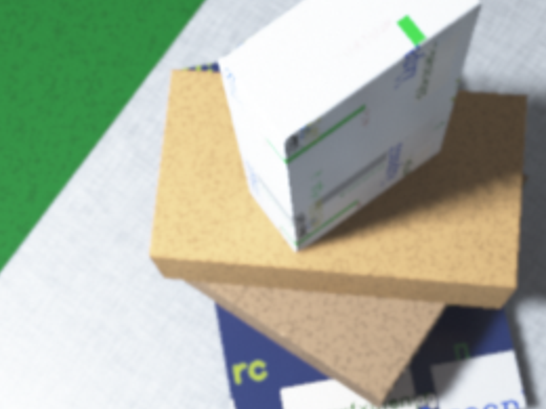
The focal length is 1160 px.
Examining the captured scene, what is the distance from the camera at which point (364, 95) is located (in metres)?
0.43

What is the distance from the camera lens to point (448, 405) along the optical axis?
66.3 centimetres

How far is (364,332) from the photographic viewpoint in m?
0.63

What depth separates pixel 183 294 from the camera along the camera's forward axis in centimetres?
70.0

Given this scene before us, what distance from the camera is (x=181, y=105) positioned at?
0.61m

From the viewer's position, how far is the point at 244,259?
0.58 metres

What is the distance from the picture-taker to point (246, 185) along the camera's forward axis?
23.32 inches

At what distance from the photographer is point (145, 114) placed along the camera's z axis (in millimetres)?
732
